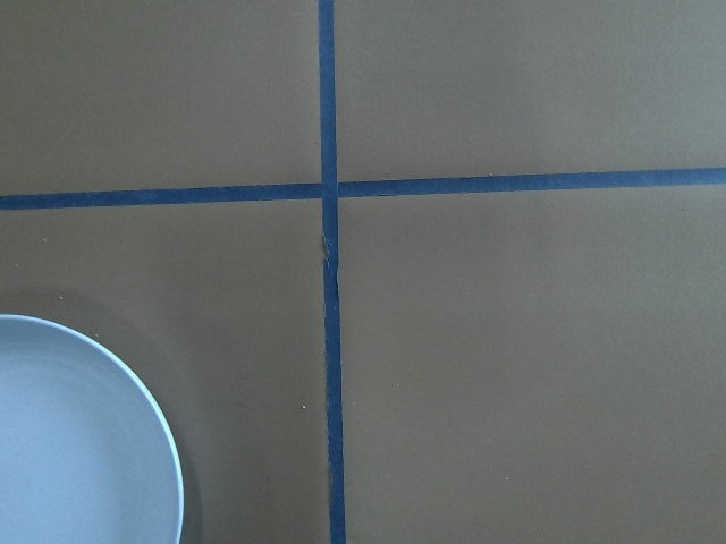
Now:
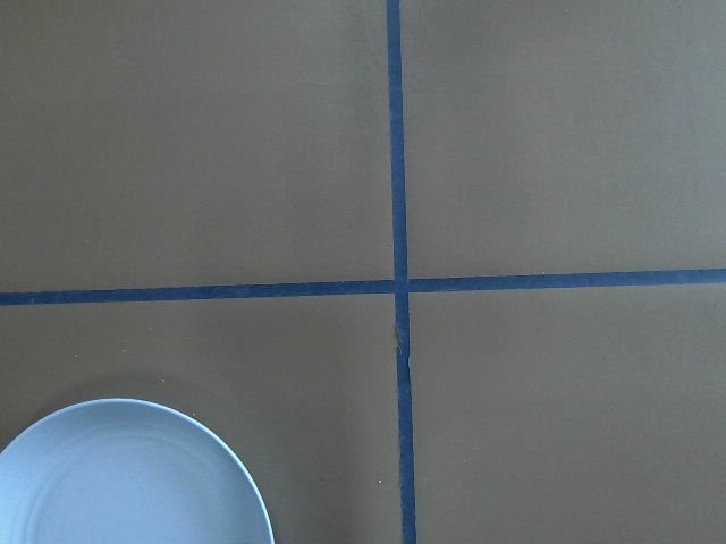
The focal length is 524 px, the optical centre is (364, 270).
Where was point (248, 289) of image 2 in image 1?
[156, 194]
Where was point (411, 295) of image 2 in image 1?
[340, 200]
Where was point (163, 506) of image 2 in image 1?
[65, 435]
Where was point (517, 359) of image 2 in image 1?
[459, 272]
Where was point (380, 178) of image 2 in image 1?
[306, 65]
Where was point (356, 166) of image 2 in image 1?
[278, 50]
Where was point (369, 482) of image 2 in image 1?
[292, 408]
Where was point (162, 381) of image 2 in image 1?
[61, 298]
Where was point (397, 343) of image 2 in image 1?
[324, 255]
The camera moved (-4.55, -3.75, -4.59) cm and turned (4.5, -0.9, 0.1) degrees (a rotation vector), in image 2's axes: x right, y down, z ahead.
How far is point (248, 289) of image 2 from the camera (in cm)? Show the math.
In image 1: (156, 194)
Lens distortion: small
With the camera's turn undone = (156, 194) rotated by (-4.5, 0.9, -0.1) degrees = (167, 236)
Disparity in x = 167 − 248 = -81 px
Pixels from centre = 167 − 364 = -197 px
Depth = (focal length × move right − pixels from centre × move ahead) / disparity = (524 × (-4.55) − (-197) × (-4.59)) / (-81) = (-2384.2 − 904.23) / (-81) = -3288.43 / (-81) = 40.6 cm
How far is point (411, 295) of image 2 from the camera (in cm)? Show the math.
In image 1: (340, 200)
Lens distortion: small
With the camera's turn undone = (340, 200) rotated by (-4.5, 0.9, -0.1) degrees = (348, 242)
Disparity in x = 348 − 411 = -63 px
Pixels from centre = 348 − 364 = -16 px
Depth = (focal length × move right − pixels from centre × move ahead) / disparity = (524 × (-4.55) − (-16) × (-4.59)) / (-63) = (-2384.2 − 73.44) / (-63) = -2457.64 / (-63) = 39.0 cm
